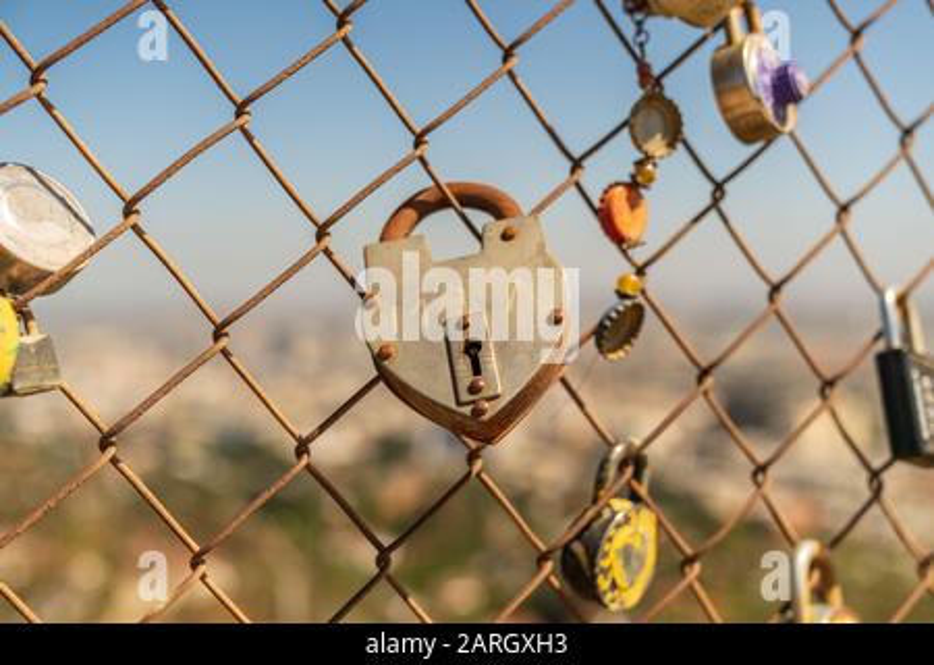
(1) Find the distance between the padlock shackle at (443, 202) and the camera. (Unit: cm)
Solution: About 72.8 centimetres from the camera.
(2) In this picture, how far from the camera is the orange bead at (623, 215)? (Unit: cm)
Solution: About 80.3 centimetres from the camera.
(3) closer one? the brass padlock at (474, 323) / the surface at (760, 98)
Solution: The brass padlock at (474, 323) sits closer.
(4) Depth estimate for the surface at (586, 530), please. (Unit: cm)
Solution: Roughly 80.4 centimetres from the viewpoint.
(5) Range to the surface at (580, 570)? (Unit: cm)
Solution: 80.0 centimetres.
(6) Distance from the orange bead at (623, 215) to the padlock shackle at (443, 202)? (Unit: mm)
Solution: Roughly 110 millimetres.
